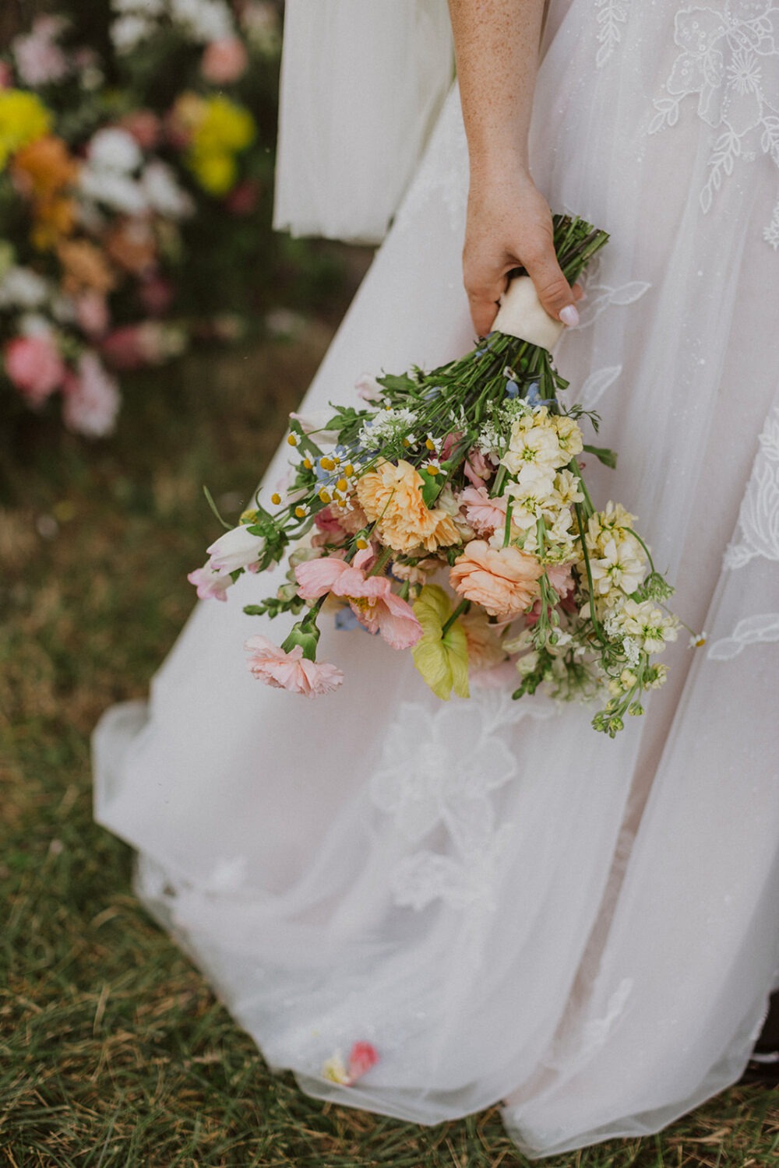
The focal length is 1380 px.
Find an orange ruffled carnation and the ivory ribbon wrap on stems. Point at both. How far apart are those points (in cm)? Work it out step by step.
Orange ruffled carnation: pixel (403, 509), depth ≈ 86.4 cm
Ivory ribbon wrap on stems: pixel (526, 315), depth ≈ 94.3 cm
Difference in the image plane ≈ 16.1 cm
Depth difference = 94.3 − 86.4 = 7.9 cm
Distance = √(difference in the image plane² + depth difference²) = √(16.1² + 7.9²) = 17.9 cm
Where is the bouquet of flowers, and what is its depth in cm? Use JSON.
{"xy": [463, 525], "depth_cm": 90.2}
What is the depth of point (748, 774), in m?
1.035
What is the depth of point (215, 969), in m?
1.238
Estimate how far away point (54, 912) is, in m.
1.308
